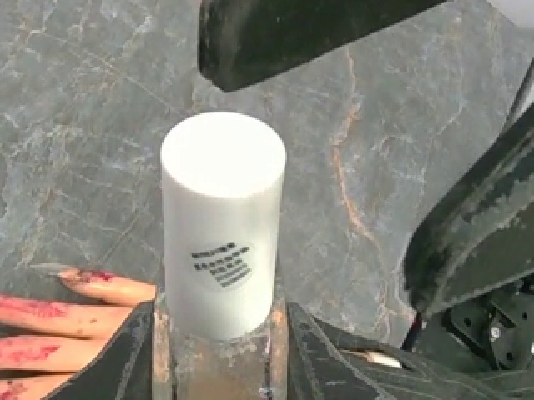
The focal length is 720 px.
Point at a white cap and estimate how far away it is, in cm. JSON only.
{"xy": [222, 150], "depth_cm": 8.8}
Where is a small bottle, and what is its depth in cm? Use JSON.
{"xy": [222, 325], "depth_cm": 10.2}
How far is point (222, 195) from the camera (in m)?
0.084
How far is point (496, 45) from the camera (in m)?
0.686
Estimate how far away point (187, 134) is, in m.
0.088
